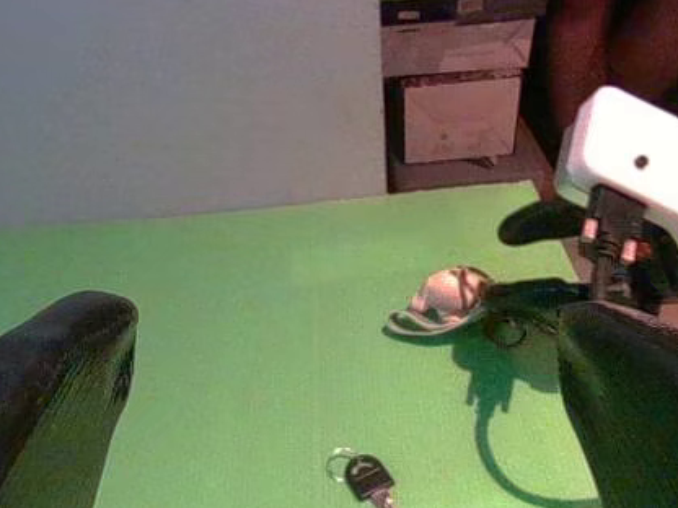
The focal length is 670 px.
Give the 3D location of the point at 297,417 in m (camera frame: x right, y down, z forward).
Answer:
(-0.022, 0.089, 0.356)

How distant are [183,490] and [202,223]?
0.238 m

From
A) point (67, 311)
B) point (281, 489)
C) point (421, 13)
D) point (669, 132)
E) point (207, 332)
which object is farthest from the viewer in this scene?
point (421, 13)

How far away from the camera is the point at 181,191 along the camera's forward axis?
512mm

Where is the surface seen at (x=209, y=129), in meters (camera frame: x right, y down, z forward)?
(-0.094, -0.090, 0.480)

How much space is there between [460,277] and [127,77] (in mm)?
262

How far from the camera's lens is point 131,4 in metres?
0.421

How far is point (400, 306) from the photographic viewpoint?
16.56 inches

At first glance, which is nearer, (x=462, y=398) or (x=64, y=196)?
(x=462, y=398)

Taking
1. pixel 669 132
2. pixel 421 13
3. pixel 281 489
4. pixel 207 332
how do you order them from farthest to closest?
pixel 421 13 > pixel 207 332 > pixel 281 489 > pixel 669 132

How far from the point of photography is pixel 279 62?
453 mm

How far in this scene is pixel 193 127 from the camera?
18.83 inches

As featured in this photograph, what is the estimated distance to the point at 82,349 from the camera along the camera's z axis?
7.6 centimetres

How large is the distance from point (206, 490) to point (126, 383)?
0.801 ft

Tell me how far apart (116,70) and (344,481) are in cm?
31.0

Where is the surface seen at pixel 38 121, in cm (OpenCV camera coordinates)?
(-21.7, -9.6, 46.8)

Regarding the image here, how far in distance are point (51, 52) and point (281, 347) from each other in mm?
253

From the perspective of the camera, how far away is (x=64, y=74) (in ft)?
1.466

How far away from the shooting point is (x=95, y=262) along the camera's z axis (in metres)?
0.481

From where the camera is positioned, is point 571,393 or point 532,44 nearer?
point 571,393

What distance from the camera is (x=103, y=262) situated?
0.480m

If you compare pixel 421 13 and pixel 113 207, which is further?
pixel 421 13

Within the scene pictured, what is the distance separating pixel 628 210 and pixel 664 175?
1.9 cm
